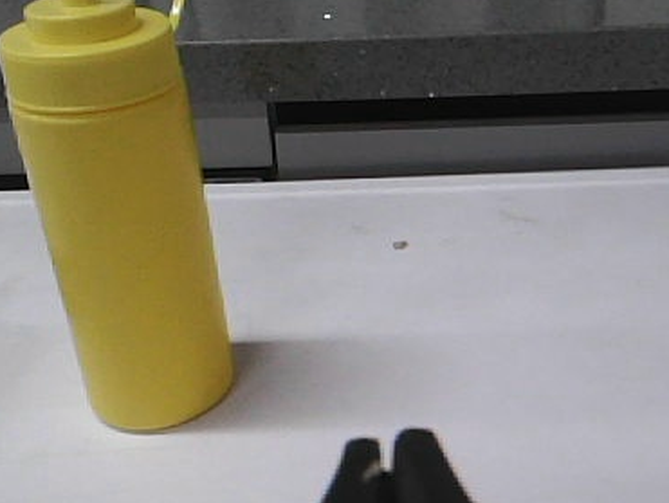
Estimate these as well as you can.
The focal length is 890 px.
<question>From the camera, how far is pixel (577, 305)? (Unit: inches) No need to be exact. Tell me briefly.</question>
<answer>The depth is 17 inches.</answer>
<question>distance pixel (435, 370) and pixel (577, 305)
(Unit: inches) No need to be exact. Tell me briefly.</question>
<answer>Looks like 4 inches.</answer>
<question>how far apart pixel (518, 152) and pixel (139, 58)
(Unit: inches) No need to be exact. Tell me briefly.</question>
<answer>Best guess: 13 inches.</answer>
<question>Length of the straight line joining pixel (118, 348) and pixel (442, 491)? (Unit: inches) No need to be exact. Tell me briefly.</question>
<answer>They're about 11 inches apart.</answer>
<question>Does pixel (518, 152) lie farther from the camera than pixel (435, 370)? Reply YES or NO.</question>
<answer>YES.</answer>
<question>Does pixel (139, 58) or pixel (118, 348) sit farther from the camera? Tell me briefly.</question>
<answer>pixel (118, 348)</answer>
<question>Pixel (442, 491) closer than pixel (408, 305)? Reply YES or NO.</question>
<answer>YES.</answer>
